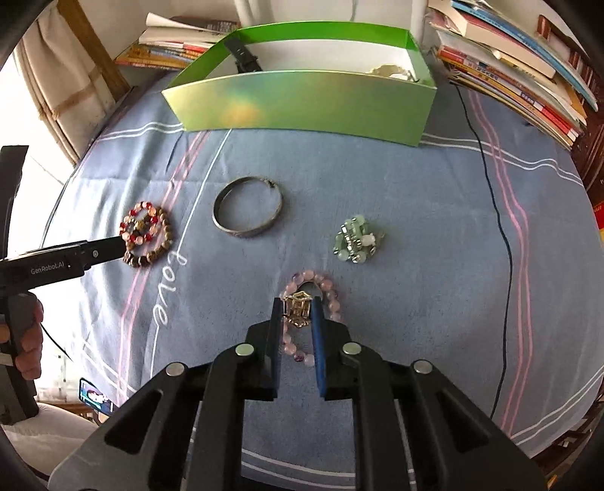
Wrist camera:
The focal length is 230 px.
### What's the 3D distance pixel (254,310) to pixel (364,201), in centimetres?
Roughly 12.0 centimetres.

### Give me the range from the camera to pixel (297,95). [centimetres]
Roughly 17.7 centimetres.

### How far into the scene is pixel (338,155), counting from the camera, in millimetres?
Roughly 202 millimetres.

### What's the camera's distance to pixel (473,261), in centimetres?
Roughly 14.8 centimetres.

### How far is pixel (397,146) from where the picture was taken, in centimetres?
Roughly 19.9 centimetres.

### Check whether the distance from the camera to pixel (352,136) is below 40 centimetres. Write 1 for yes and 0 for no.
1

